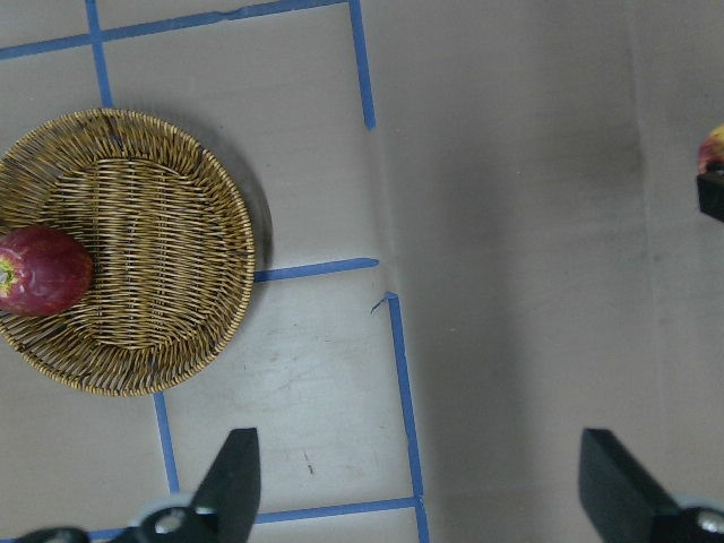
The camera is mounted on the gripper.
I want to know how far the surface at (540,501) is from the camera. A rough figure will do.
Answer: 20 inches.
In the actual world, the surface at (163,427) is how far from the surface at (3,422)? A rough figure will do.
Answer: 6 inches.
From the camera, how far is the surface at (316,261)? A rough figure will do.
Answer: 19 inches.
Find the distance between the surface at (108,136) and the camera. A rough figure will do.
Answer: 18 inches.
